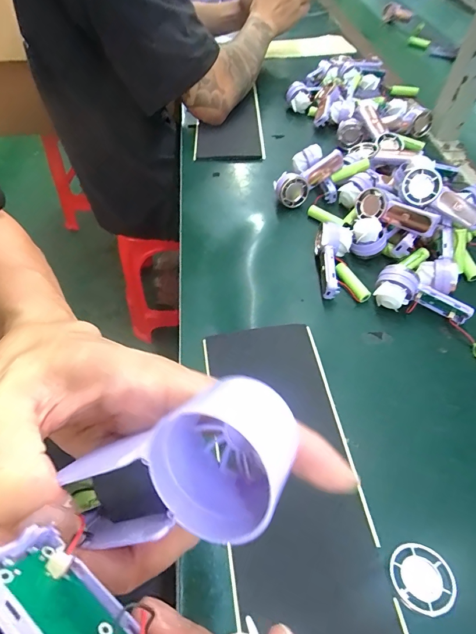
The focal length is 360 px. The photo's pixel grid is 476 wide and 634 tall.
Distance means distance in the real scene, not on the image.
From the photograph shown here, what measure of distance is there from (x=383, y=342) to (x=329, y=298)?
7.1cm

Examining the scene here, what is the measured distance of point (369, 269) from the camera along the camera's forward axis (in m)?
0.42

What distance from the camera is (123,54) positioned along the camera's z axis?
1.772 feet

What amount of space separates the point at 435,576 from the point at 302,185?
425 millimetres

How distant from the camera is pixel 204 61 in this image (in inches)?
21.59

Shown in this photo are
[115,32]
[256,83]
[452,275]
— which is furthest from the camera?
[256,83]

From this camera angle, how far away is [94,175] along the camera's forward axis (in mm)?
759

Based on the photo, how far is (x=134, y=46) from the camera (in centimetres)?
52.3

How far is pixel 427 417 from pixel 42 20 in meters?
0.77

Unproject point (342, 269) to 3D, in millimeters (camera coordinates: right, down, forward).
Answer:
(115, -53, 395)

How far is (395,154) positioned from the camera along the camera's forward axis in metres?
0.48

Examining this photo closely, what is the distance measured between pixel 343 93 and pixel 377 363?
0.52 meters

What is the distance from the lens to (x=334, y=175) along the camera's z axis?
0.48m

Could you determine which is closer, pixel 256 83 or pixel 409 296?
pixel 409 296

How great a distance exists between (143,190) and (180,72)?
0.951 ft

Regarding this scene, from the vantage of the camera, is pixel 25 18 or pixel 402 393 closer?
pixel 402 393

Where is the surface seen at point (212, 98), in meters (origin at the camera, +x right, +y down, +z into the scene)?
(-0.041, -0.359, 0.586)

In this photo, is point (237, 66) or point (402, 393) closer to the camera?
point (402, 393)

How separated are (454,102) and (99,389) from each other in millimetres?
649

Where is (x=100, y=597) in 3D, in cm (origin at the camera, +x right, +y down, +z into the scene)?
(-4.0, 8.2, 10.4)

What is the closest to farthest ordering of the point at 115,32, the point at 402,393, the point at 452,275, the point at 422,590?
the point at 422,590
the point at 402,393
the point at 452,275
the point at 115,32

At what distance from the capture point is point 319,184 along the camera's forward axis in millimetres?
488

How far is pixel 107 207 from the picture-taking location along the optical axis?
799 mm
